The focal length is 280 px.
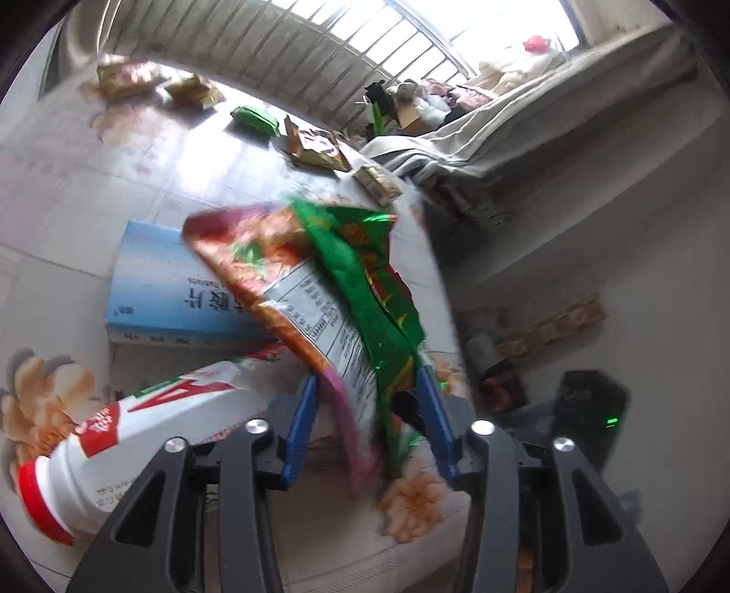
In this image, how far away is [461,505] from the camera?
0.246 metres

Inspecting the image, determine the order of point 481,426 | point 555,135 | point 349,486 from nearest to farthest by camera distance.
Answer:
1. point 481,426
2. point 349,486
3. point 555,135

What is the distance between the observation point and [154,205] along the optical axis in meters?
0.176

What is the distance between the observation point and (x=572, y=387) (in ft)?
0.509

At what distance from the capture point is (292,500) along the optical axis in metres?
0.153

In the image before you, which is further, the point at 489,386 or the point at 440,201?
the point at 489,386

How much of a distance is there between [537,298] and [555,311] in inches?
6.13

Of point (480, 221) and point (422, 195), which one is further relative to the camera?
point (480, 221)

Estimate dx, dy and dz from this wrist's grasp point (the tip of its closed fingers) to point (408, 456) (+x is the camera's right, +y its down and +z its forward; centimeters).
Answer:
(4.0, 10.4, 10.2)

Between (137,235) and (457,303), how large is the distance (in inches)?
58.81

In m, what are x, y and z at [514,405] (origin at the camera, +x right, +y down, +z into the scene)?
(0.770, 0.506, 1.238)

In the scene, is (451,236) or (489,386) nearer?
(451,236)

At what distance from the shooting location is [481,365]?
1.421 m

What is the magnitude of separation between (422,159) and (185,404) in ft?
3.232

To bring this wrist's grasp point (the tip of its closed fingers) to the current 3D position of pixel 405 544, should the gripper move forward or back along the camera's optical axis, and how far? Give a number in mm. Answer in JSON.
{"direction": "forward", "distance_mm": 51}

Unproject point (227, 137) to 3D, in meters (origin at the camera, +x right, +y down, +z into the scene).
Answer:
(-0.172, -0.213, 0.272)

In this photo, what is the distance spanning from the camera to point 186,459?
2.34 inches

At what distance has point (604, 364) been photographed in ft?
3.873

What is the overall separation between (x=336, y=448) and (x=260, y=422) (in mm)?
138

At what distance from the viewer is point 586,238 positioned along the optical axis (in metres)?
1.080

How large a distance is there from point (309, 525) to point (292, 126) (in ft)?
1.528

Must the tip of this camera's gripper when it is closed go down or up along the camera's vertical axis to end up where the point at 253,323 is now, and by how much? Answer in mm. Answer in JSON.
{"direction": "up", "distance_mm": 25}

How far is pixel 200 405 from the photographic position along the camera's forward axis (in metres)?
0.098

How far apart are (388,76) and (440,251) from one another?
140.8cm

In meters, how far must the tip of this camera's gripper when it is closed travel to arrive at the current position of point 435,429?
0.049

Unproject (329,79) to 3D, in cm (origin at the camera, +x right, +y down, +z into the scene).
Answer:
(-24.6, -154.5, 142.0)

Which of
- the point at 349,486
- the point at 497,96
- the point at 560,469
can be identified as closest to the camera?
the point at 560,469
